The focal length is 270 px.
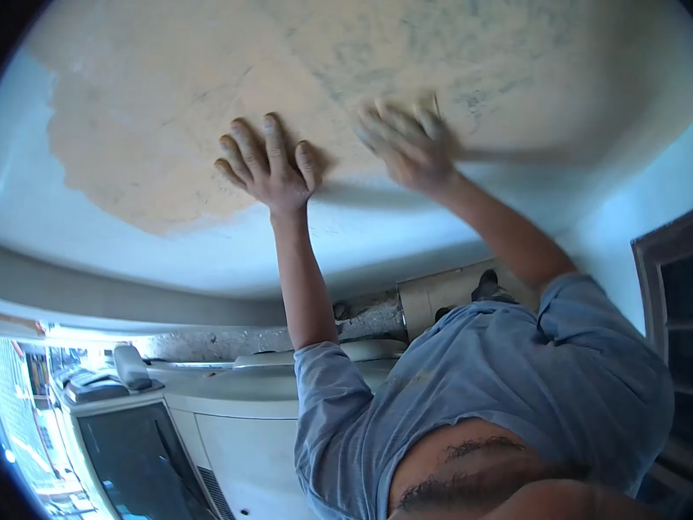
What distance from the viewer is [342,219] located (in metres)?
0.527

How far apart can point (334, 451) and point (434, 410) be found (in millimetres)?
118

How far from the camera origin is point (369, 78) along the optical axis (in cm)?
20.8

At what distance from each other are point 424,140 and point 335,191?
176mm

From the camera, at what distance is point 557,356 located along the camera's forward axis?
0.173 meters

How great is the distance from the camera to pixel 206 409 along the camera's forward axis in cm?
78.5

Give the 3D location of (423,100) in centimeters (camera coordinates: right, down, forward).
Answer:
(8.0, -17.2, 24.0)

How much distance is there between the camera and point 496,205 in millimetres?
321

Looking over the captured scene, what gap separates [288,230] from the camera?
0.368 metres

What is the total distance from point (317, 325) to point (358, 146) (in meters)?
0.268

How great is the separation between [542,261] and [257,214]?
1.505 ft

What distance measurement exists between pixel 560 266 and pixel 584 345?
17.3 centimetres

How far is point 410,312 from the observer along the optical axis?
4.825ft

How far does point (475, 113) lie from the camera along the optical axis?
0.861 feet

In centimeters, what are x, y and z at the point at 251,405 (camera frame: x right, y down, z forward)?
(-33.4, 49.6, 77.0)

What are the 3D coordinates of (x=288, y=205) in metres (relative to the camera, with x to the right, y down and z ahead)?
(-0.077, -0.072, 0.338)

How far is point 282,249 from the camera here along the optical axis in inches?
15.21
